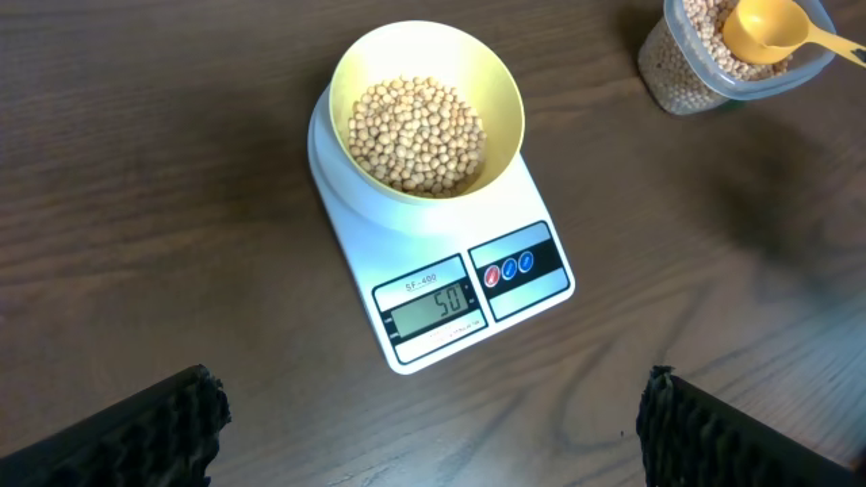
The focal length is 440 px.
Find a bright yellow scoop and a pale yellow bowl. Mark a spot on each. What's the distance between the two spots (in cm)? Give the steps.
Bright yellow scoop: at (767, 29), depth ≈ 38.8 cm
Pale yellow bowl: at (416, 48), depth ≈ 28.8 cm
Difference in the image plane ≈ 31.5 cm
Depth difference = 38.8 - 28.8 = 10.0 cm
Total distance = √(difference in the image plane² + depth difference²) = √(31.5² + 10.0²) = 33.0 cm
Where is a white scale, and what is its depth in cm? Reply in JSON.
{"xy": [462, 269], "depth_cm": 30.7}
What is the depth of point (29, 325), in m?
0.260
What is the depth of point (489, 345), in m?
0.320
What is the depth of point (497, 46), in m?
0.387
